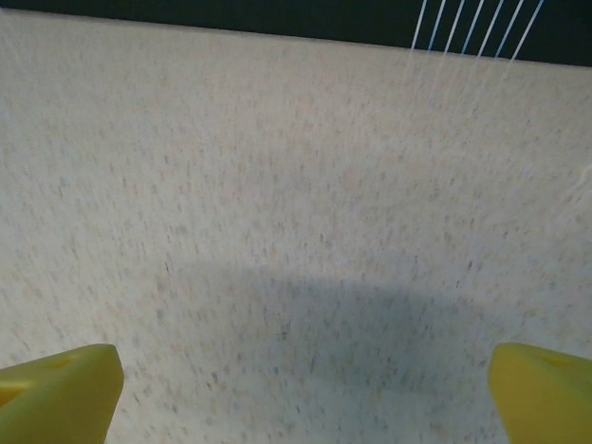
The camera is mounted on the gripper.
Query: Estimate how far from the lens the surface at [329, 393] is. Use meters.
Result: 0.193
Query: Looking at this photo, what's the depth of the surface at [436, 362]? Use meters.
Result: 0.203
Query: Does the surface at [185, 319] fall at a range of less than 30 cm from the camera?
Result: Yes.
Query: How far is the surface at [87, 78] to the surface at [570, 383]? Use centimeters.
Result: 43.1
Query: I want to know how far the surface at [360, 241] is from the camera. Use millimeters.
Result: 252
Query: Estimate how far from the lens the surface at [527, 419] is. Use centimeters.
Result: 7.9
